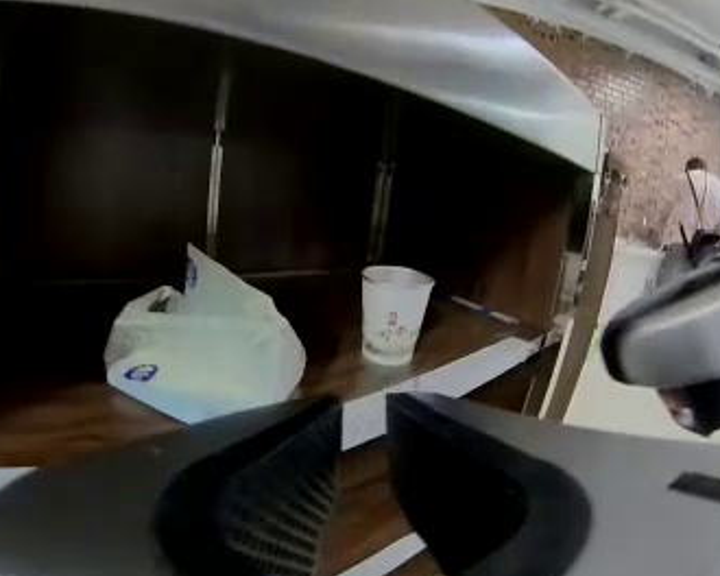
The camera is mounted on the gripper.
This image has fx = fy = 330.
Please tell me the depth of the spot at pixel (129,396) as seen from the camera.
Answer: 8.8 in
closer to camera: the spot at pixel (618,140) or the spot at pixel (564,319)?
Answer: the spot at pixel (564,319)
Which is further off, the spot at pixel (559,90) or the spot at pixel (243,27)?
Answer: the spot at pixel (559,90)
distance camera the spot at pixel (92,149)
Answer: 14.2 in
